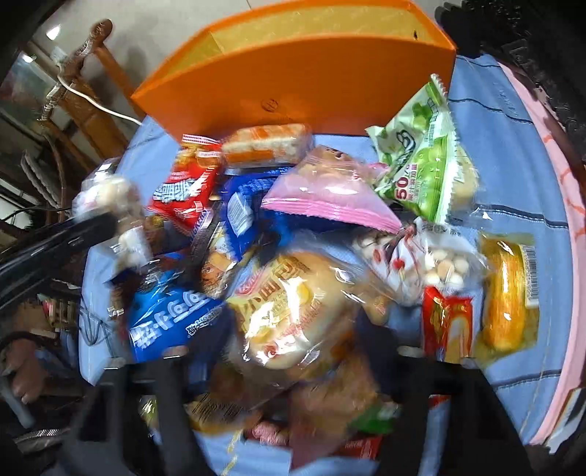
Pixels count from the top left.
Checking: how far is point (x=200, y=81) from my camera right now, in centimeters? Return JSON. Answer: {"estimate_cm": 15.6}
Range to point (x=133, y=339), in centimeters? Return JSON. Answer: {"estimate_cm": 11.9}
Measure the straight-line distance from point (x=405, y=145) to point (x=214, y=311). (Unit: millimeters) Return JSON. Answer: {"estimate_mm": 187}
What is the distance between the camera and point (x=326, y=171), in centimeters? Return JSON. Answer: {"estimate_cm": 14.0}
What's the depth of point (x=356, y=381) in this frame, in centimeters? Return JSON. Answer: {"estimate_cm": 11.3}
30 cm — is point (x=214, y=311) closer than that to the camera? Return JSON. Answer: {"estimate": true}
